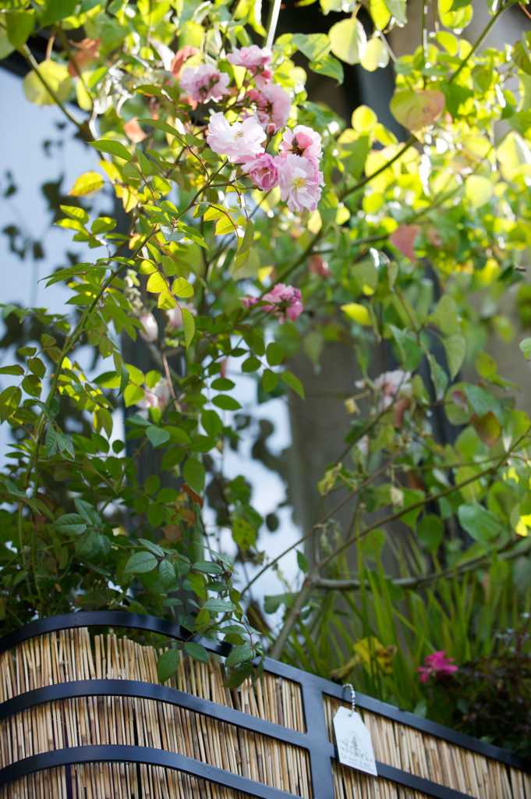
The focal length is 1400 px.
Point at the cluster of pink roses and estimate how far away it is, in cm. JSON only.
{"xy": [260, 128], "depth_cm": 132.6}
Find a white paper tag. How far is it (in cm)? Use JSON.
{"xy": [354, 741], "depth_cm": 144.5}
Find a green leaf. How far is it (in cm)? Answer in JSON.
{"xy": [417, 107], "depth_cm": 167.9}
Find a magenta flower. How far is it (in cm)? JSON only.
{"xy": [279, 302], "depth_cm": 165.8}
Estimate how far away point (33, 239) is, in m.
2.049
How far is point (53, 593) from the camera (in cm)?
148.2
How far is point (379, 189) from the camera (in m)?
2.012
